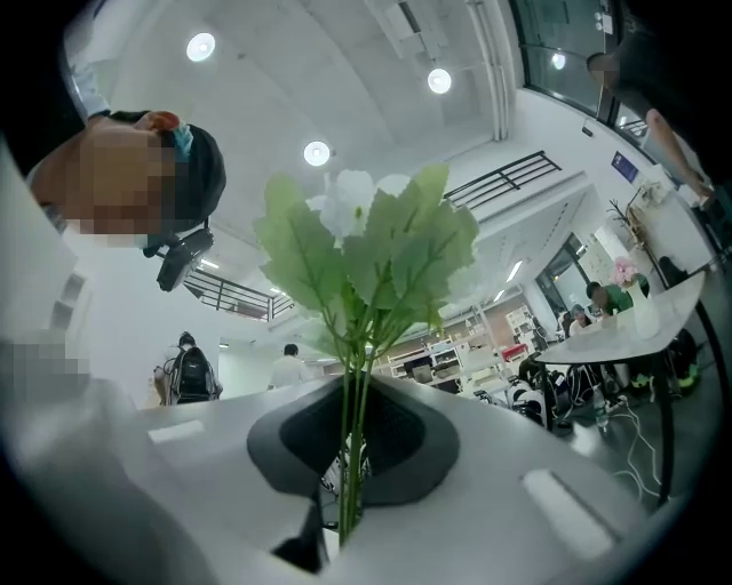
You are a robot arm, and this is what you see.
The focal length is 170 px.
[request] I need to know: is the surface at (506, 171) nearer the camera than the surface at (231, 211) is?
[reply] yes
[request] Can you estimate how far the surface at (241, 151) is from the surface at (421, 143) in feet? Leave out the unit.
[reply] 14.8
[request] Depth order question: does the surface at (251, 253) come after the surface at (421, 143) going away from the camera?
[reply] yes
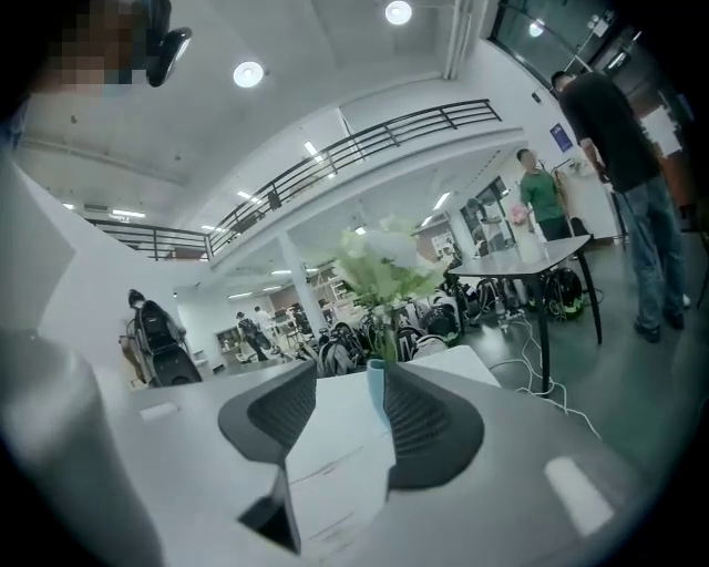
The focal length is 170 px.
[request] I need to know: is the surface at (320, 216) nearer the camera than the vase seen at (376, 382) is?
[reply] no
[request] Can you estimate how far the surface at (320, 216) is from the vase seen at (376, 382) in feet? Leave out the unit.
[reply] 10.4
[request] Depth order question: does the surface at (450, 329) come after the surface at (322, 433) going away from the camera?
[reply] yes
